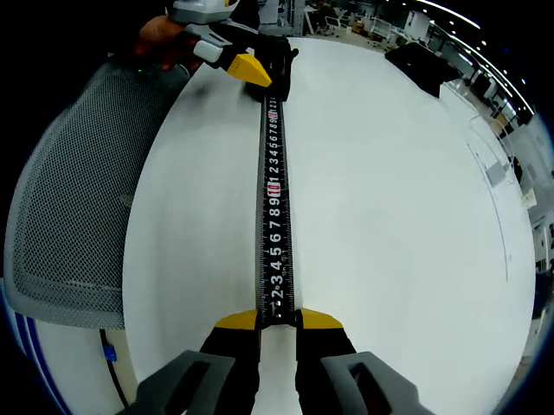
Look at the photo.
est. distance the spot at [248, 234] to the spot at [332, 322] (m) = 0.092
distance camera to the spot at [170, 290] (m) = 0.129
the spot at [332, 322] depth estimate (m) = 0.083
